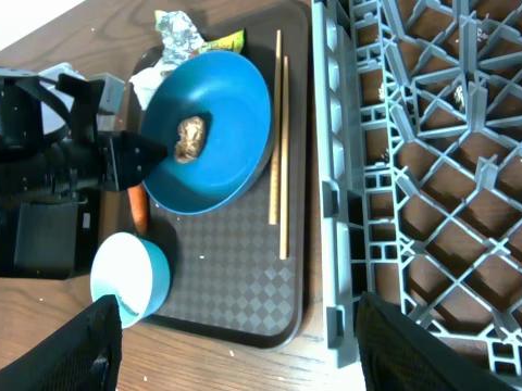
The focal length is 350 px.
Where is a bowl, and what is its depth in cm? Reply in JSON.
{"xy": [213, 88], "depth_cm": 46.7}
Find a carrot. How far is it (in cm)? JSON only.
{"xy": [135, 211], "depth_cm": 50.3}
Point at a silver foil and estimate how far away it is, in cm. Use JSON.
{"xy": [182, 38], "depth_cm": 49.6}
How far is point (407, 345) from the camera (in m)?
0.071
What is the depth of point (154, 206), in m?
0.505
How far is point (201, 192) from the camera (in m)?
0.456
